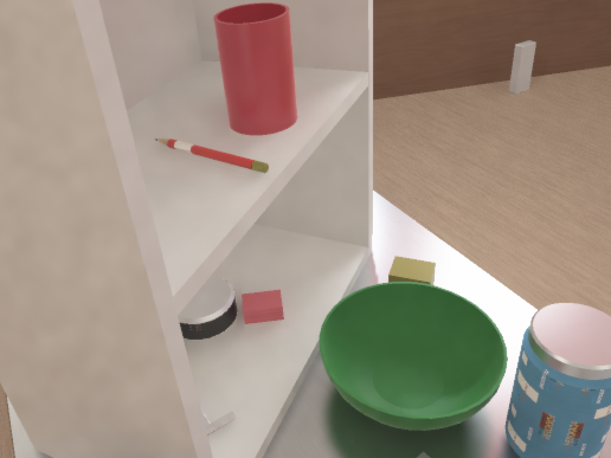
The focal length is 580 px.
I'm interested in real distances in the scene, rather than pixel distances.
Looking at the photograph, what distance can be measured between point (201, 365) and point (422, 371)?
23.8cm

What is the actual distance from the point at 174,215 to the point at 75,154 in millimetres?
145

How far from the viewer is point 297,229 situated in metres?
0.826

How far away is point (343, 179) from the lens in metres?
0.745

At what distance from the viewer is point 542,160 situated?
8.598 feet

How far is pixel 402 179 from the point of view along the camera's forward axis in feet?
8.420

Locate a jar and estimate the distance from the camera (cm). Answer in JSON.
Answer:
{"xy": [567, 387], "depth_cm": 47.1}

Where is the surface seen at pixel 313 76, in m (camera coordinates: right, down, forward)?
(0.008, -0.173, 0.652)

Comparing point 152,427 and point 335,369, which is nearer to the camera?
point 152,427

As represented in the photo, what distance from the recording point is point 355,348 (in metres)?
0.650

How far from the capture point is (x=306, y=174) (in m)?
0.765

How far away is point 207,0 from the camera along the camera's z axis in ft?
2.212

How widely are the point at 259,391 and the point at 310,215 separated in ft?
0.905

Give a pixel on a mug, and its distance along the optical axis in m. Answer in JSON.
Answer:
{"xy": [257, 68], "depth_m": 0.500}

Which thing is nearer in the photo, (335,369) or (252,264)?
(335,369)

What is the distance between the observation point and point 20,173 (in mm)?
325

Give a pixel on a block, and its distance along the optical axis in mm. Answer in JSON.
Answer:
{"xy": [262, 307], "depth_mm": 680}

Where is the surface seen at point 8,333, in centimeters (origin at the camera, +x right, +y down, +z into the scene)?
(-24.0, 8.5, 45.3)

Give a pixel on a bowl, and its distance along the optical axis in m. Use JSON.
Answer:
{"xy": [412, 354], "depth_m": 0.654}

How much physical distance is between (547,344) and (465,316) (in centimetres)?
16.5
